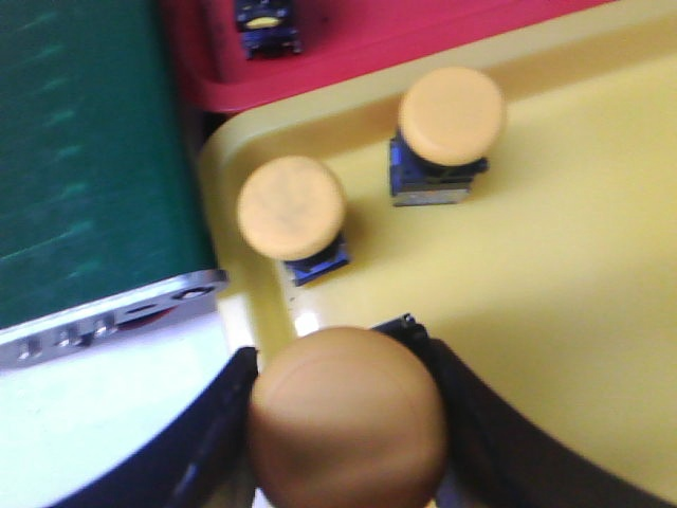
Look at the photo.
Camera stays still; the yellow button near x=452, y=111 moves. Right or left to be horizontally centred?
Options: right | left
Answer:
left
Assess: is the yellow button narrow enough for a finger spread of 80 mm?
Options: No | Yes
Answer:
Yes
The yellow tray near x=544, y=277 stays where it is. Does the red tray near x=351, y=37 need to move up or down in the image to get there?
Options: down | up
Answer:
down
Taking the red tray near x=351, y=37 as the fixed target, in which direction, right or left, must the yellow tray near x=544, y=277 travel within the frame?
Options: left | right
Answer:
left
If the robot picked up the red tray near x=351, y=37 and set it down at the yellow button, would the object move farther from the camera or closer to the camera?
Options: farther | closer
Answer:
closer
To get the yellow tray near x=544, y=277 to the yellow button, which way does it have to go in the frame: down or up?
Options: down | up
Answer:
up
